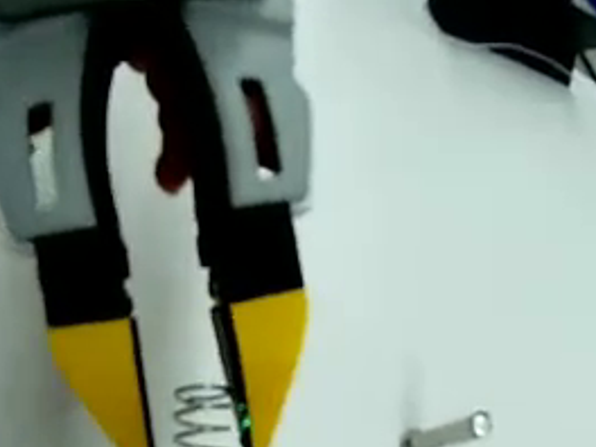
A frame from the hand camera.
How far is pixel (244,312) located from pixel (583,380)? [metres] about 0.301 m
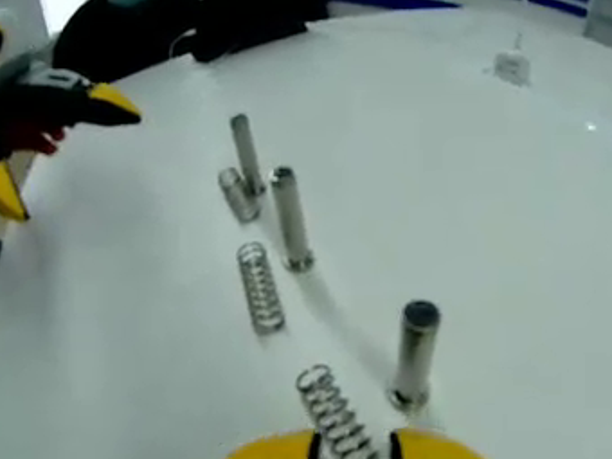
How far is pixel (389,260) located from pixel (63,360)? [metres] about 0.196 m
